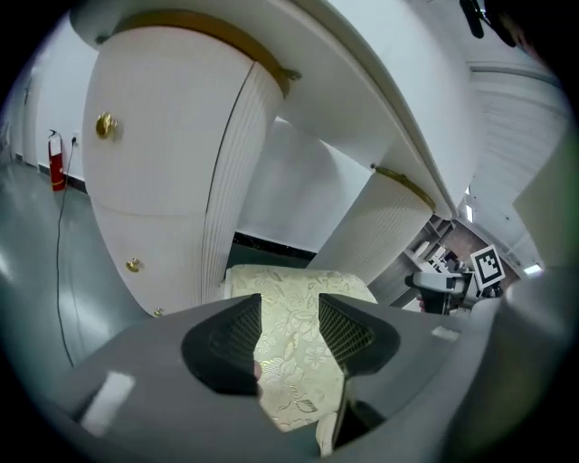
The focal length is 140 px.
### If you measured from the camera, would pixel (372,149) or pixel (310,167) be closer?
Pixel (372,149).

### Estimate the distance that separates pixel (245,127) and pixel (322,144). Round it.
53 cm.

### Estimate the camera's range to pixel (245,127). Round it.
17 cm.

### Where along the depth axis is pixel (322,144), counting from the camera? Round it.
58 cm.

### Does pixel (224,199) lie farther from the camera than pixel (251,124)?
Yes.

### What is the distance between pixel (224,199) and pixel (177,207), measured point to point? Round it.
8 cm.

